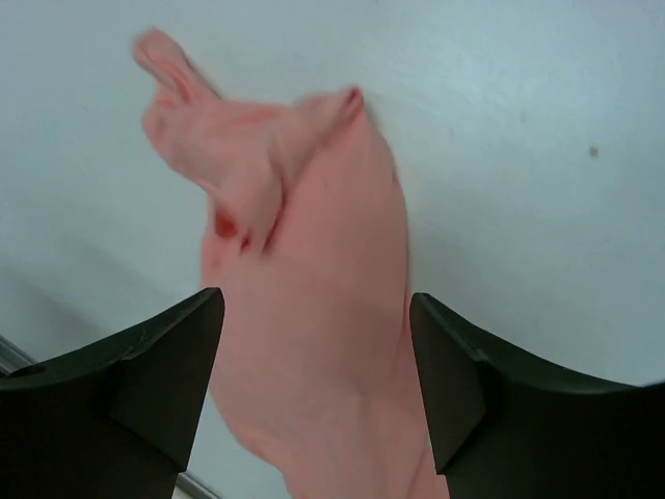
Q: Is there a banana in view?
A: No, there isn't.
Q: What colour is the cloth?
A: Pink
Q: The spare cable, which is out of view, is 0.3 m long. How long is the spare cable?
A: 0.3 m
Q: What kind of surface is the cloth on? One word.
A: Table
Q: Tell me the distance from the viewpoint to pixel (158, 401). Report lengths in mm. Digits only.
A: 96
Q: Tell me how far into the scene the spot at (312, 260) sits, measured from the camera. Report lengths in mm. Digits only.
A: 371
